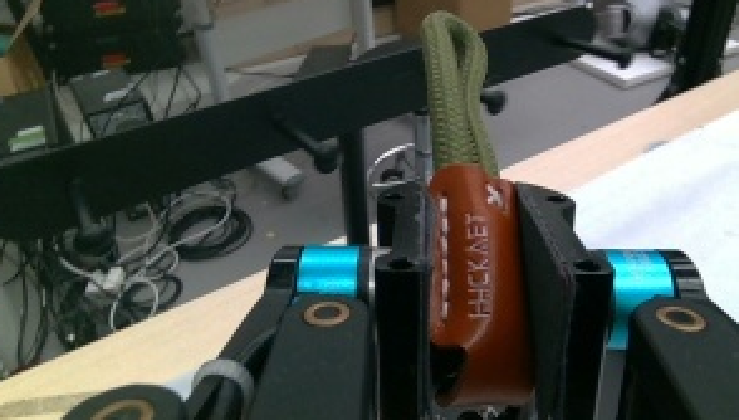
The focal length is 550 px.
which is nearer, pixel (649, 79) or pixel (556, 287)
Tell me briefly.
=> Pretty sure it's pixel (556, 287).
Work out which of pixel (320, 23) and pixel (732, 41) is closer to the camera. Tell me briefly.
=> Pixel (320, 23) is closer to the camera.
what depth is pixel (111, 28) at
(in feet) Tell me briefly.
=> Its depth is about 8.0 feet.
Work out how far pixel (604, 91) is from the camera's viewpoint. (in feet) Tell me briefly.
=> Somewhere near 6.9 feet.
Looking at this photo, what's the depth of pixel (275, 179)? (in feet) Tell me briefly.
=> Maybe 5.5 feet.
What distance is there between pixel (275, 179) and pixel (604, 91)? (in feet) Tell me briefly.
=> I get 4.4 feet.
